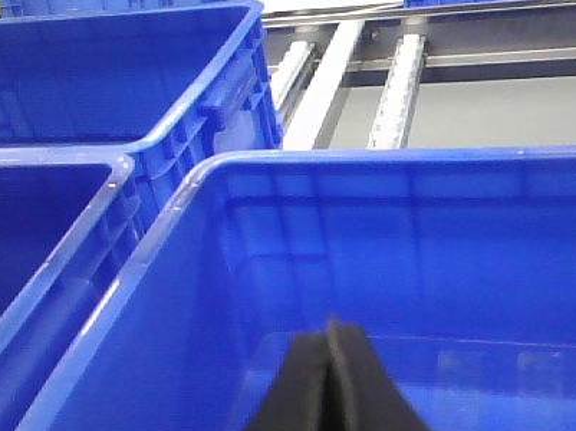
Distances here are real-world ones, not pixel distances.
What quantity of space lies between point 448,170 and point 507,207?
1.78 inches

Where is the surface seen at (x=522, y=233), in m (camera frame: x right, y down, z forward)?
(0.151, 0.012, 0.451)

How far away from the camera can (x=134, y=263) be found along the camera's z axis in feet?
1.311

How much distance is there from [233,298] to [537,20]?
73.8 cm

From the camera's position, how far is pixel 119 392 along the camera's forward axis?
366 millimetres

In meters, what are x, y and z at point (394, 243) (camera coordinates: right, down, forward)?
(0.073, 0.019, 0.483)

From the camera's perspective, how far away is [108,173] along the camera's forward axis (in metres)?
0.505

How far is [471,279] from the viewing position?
1.588ft

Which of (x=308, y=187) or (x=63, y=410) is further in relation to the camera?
(x=308, y=187)

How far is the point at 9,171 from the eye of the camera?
52.9 centimetres

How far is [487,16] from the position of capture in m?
1.039

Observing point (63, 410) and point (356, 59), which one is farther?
point (356, 59)

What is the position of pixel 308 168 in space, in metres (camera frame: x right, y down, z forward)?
(0.013, -0.031, 0.464)

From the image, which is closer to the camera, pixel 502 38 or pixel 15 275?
pixel 15 275

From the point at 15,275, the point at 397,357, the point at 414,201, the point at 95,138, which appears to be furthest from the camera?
the point at 95,138

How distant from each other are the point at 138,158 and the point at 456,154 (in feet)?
0.735

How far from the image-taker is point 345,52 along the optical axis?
99.9 cm

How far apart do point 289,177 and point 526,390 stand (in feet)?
0.705

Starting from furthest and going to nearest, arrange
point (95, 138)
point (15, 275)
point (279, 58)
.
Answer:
point (279, 58)
point (95, 138)
point (15, 275)

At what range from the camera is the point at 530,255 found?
460 millimetres

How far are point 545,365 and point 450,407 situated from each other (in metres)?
0.075

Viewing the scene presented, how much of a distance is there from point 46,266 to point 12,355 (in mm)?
60

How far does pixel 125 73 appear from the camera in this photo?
0.841 m
